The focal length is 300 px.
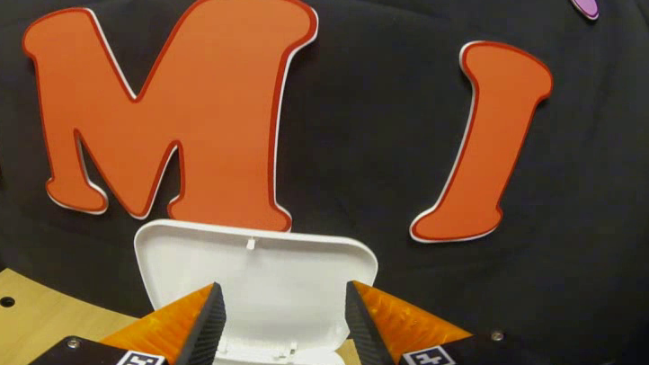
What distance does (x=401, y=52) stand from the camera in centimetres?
24.8

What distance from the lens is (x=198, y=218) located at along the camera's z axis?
30.6 cm

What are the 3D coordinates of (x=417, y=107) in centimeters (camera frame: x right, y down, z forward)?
(9.8, -8.4, 27.6)

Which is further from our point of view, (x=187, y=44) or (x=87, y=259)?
(x=87, y=259)

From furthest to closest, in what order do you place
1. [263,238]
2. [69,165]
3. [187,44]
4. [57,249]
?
1. [57,249]
2. [69,165]
3. [187,44]
4. [263,238]

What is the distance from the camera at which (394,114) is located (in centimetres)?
27.7

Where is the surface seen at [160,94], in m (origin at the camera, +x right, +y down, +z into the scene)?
(-0.154, -0.095, 0.231)

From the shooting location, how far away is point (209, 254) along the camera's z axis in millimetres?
192

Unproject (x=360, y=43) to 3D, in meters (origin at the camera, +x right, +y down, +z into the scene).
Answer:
(0.038, -0.145, 0.240)

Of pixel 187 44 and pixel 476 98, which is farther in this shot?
pixel 476 98

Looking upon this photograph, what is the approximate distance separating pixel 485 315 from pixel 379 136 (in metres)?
0.57

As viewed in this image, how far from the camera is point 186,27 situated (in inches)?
8.09

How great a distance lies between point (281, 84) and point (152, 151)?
155 mm

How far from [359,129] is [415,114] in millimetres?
63

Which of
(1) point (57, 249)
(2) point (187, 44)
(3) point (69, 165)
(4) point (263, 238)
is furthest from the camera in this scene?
(1) point (57, 249)

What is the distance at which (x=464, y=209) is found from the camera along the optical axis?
351 millimetres

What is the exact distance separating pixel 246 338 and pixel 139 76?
0.32 m

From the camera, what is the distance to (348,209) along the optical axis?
328mm

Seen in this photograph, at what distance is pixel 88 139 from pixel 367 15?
1.094ft

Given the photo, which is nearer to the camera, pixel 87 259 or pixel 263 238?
pixel 263 238

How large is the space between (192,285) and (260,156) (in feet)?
0.50

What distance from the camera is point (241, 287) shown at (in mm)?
209

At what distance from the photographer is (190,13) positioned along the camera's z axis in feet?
0.66
